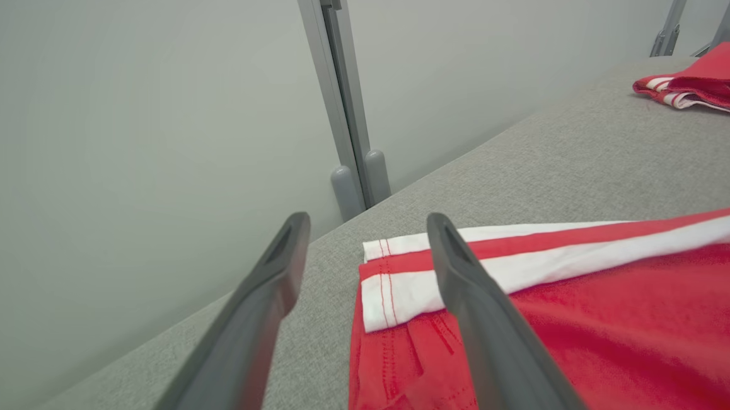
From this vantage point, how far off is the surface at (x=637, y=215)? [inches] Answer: That's 7.6 in.
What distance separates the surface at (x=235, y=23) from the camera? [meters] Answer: Maybe 0.336 m.
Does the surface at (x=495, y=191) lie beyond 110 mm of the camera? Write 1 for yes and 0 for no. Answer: 1
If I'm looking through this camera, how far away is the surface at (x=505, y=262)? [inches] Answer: Estimated at 6.8 in.
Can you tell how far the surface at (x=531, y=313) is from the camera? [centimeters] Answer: 14.6 cm or so.
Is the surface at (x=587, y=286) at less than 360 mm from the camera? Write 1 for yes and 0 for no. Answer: 1
